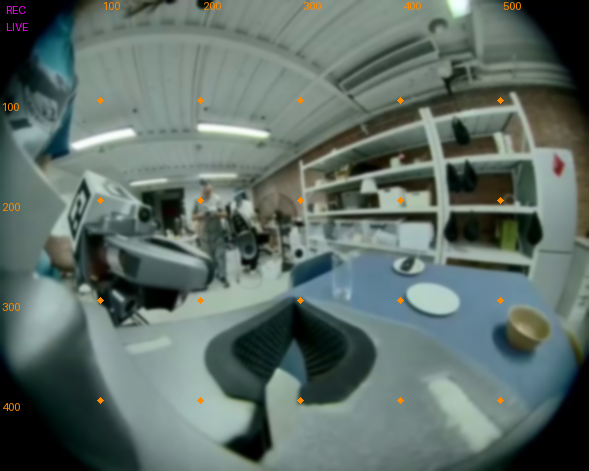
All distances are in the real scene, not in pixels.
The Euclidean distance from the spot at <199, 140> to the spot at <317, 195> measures 267 cm.
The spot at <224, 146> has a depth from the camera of 290 cm.
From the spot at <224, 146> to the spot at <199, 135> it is 87 cm.
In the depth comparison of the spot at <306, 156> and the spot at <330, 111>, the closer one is the spot at <330, 111>.
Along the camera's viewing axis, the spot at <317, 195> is 294 cm out.
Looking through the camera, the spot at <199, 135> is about 206 cm away.
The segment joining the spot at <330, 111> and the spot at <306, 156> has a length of 117 cm.
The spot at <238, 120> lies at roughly 202 cm from the camera.
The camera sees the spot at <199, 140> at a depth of 212 cm.
